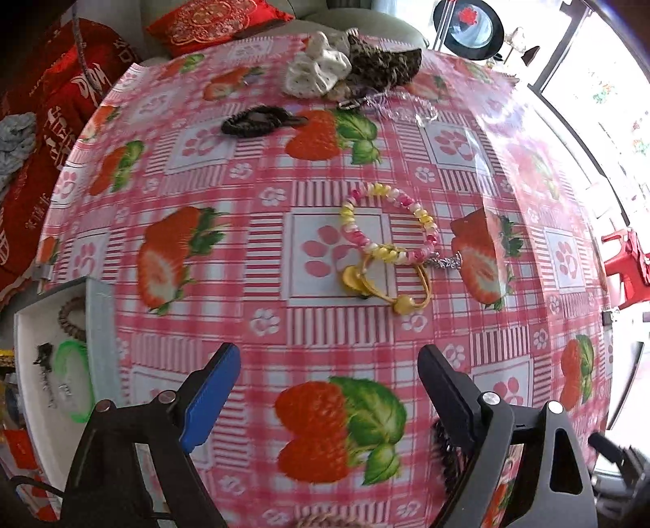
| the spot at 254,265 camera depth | 169 millimeters |
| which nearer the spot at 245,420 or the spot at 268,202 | the spot at 245,420 |
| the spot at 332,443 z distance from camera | 137 millimeters |
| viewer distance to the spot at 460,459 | 126 millimeters |
